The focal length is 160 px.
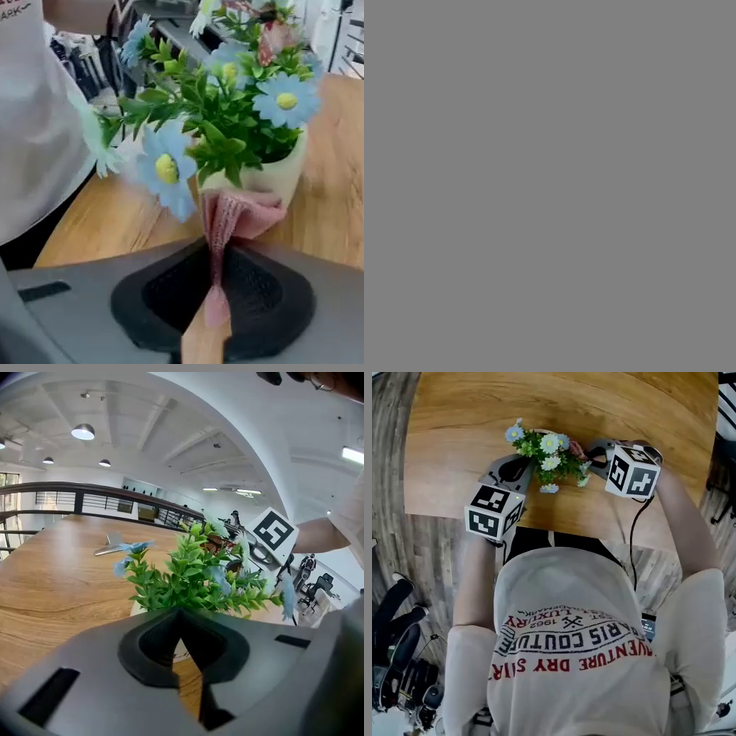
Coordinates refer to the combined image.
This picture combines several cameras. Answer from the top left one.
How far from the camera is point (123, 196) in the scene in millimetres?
213

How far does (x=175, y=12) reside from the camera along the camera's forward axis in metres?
0.11

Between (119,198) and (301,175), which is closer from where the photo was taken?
(301,175)

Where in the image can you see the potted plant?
(225,108)

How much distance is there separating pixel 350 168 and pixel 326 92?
0.724 ft

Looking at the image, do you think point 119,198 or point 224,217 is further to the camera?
point 119,198

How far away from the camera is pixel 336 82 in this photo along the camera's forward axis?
242 millimetres

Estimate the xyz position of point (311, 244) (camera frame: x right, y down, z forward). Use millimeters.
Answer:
(117, 64, 122)

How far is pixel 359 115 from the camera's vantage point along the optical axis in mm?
175

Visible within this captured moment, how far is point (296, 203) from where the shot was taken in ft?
0.48

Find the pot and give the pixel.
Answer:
(275, 171)

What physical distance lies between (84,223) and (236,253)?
0.639 feet

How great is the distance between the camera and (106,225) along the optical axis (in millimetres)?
195

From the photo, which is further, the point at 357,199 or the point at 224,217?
the point at 357,199

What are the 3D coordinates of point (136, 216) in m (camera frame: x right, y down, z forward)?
(-0.051, 0.039, 0.191)

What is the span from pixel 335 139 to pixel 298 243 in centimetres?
17.2

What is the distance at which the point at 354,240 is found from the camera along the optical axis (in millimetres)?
104

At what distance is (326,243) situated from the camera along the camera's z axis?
0.12 meters

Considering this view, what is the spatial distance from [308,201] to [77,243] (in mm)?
271
